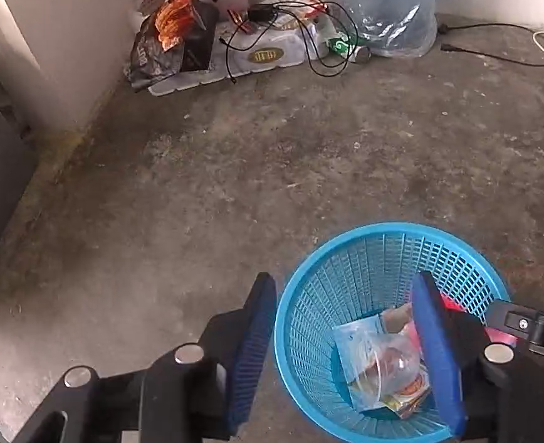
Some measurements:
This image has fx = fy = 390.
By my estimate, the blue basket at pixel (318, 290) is 45.2 centimeters from the camera.
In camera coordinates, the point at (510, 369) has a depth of 6.9 centimeters.
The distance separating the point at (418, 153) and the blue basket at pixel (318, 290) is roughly 44.4 centimeters.
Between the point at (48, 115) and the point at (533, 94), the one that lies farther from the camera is the point at (48, 115).
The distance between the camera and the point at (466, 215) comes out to 64.9 centimeters.
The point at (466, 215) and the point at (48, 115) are 115.2 centimeters apart.
